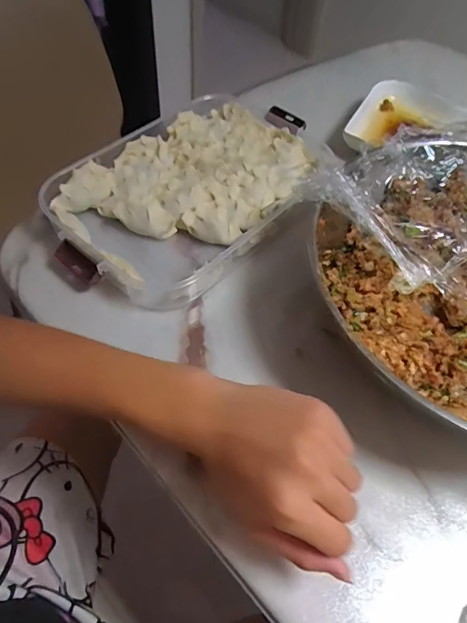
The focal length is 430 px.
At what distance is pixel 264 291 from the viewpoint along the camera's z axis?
1.633 feet

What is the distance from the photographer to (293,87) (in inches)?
29.90

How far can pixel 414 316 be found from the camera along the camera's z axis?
41.9 cm

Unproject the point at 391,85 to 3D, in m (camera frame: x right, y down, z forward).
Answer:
(0.241, -0.343, 0.659)

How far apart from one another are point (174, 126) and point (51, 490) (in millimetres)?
502

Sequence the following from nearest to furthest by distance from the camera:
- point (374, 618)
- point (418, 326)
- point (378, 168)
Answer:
point (374, 618), point (418, 326), point (378, 168)

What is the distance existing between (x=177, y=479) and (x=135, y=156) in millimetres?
376

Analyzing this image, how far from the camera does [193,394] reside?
11.83 inches

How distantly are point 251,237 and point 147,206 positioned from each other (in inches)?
4.62

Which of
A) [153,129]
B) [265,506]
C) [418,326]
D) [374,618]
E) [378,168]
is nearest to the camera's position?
[265,506]

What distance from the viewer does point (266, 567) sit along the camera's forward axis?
30.9cm

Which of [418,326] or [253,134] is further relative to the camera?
[253,134]

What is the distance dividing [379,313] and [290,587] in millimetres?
246

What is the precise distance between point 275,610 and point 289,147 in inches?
18.89

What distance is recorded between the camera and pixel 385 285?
432 mm

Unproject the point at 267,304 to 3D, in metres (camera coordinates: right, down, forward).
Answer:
(0.039, -0.008, 0.501)

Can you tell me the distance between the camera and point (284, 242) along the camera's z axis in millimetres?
502

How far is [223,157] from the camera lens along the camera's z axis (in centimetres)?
54.4

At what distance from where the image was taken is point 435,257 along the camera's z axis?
440 millimetres

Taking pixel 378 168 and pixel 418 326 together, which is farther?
pixel 378 168

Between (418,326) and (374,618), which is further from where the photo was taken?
(418,326)

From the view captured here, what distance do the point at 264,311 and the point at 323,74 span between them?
1.661ft

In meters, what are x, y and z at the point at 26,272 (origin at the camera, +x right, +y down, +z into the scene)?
(-0.208, -0.039, 0.436)
